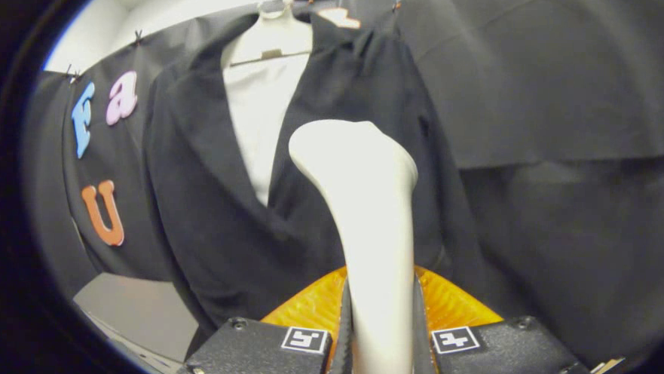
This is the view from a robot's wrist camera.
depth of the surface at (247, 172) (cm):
24.7
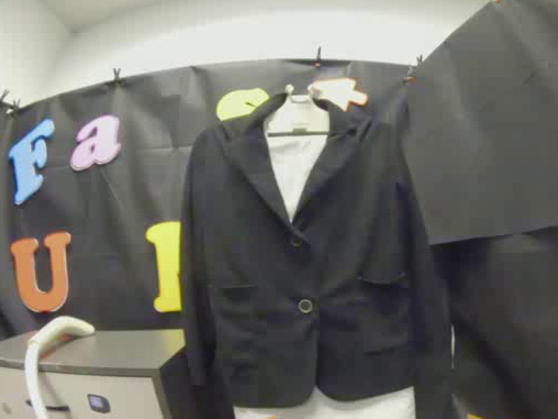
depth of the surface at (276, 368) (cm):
54.4
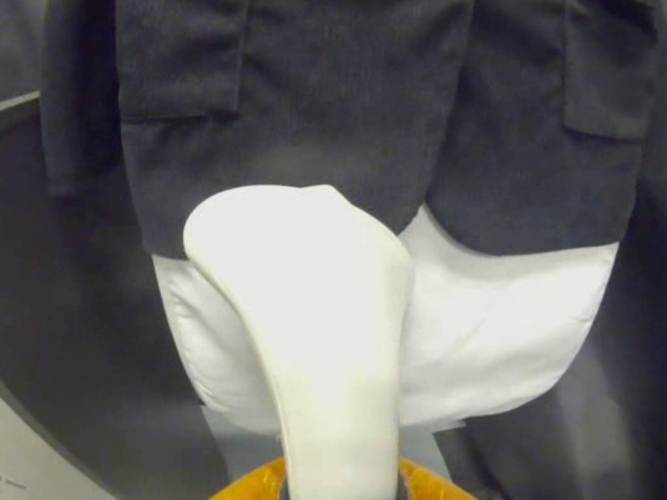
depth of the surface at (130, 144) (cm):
17.0
